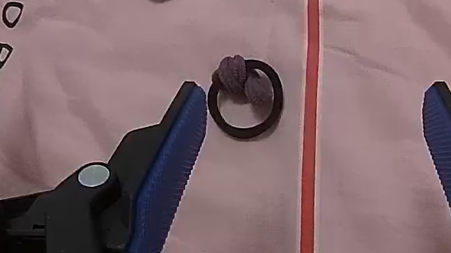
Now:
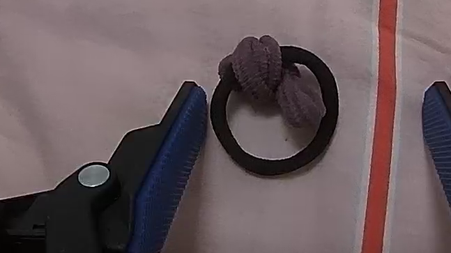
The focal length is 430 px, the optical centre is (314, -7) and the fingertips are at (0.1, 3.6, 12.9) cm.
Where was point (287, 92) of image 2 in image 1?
[249, 86]
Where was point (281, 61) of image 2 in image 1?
[245, 68]
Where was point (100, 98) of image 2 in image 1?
[139, 105]
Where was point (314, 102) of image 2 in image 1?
[266, 91]
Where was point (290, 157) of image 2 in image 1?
[255, 125]
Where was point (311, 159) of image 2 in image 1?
[269, 127]
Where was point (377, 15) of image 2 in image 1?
[306, 36]
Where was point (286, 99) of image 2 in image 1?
[249, 90]
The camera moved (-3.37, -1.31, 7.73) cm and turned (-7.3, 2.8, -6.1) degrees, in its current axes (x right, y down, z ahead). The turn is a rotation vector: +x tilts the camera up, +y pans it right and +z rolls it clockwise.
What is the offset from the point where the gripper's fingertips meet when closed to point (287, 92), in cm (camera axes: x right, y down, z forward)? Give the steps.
Match in image 1: (249, 86)
Lens distortion: small
With the camera's turn undone = (249, 86) rotated by (7.3, -2.8, 6.1) degrees = (222, 22)
Parallax in y = 22 - 92 = -70 px
Pixels from centre = 22 - (-7) = 29 px
Depth = (focal length * move down - pixels from centre * move ahead) / parallax = (430 * (-1.31) - 29 * 7.73) / (-70) = (-563.3 - 224.17) / (-70) = -787.47 / (-70) = 11.2 cm
Right of the camera = (x - centre x) * depth / focal length = (287 - 314) * 11.2 / 430 = -0.7 cm
Down from the camera = (y - centre y) * depth / focal length = (92 - (-7)) * 11.2 / 430 = 2.6 cm
Offset = (right, down, depth) - fingertips = (-0.7, 2.6, 11.2) - (0.1, 3.6, 12.9) = (-0.8, -1.0, -1.7) cm
Would the fingertips close on that exact spot? maybe
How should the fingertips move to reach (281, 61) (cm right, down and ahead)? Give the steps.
Match in image 1: (245, 68)
Lens distortion: small
With the camera's turn undone = (245, 68) rotated by (7.3, -2.8, 6.1) degrees = (220, 4)
Parallax in x = 220 - 281 = -61 px
Pixels from centre = 220 - 314 = -94 px
Depth = (focal length * move right - pixels from centre * move ahead) / parallax = (430 * (-3.37) - (-94) * 7.73) / (-61) = (-1449.1 - (-726.62)) / (-61) = -722.48 / (-61) = 11.8 cm
Right of the camera = (x - centre x) * depth / focal length = (281 - 314) * 11.8 / 430 = -0.9 cm
Down from the camera = (y - centre y) * depth / focal length = (61 - (-7)) * 11.8 / 430 = 1.9 cm
Offset = (right, down, depth) - fingertips = (-0.9, 1.9, 11.8) - (0.1, 3.6, 12.9) = (-1.0, -1.7, -1.1) cm
Would the fingertips close on that exact spot? no
